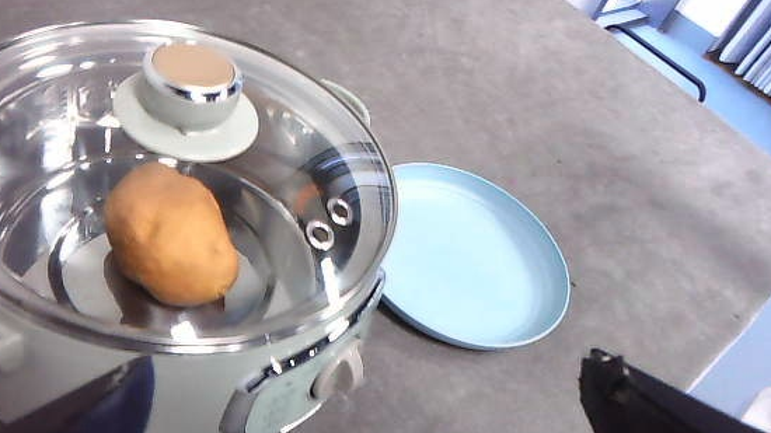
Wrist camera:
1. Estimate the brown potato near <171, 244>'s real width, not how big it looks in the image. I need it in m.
0.065
